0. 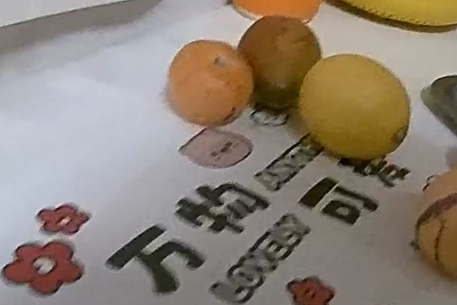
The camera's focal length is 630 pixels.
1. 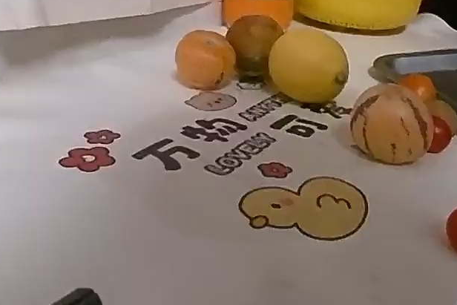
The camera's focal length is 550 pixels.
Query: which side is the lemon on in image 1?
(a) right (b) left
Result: a
